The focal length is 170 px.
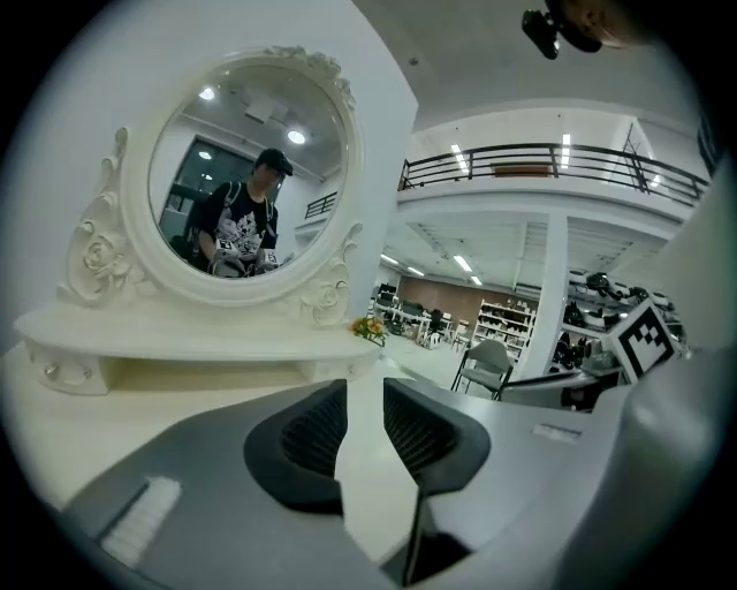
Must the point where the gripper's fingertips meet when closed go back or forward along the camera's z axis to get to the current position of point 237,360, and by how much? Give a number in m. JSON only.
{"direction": "forward", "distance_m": 0.114}

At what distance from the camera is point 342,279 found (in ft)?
1.568

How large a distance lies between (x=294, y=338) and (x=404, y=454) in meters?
0.337

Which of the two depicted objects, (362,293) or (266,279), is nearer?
(266,279)

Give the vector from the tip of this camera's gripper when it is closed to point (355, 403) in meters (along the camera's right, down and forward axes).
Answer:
(-0.036, 0.171, 0.209)

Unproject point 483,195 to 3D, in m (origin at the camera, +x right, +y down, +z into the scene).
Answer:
(1.586, -1.379, 1.977)

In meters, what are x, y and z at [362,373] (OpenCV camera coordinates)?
(-0.019, 0.212, 0.436)

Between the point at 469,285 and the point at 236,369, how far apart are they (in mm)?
5368

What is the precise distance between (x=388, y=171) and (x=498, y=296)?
5473 mm

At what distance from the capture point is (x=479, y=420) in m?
0.050

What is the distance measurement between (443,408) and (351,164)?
0.559 m

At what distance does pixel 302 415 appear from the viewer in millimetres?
67

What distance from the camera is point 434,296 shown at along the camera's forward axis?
5096 millimetres

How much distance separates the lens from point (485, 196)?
1.959m

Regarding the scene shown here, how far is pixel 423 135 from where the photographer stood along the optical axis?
3.245 metres

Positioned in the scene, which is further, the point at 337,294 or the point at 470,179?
the point at 470,179

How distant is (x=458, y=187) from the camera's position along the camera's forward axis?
214.8 cm

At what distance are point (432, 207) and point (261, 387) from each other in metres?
2.954

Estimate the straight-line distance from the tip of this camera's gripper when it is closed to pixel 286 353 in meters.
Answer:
0.235

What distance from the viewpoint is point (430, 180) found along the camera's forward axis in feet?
9.166

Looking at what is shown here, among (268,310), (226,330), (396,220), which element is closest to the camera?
(226,330)

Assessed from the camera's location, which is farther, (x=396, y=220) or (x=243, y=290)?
(x=396, y=220)

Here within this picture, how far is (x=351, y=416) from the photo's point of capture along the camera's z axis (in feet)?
0.916

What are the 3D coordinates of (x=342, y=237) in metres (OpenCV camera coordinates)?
(-0.069, -0.146, 0.437)

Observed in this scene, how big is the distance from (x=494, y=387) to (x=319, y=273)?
6.294 ft

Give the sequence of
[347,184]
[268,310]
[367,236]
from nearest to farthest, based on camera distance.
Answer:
[268,310]
[347,184]
[367,236]

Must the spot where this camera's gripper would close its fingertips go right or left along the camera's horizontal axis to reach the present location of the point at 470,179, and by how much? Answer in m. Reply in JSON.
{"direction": "right", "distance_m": 1.623}
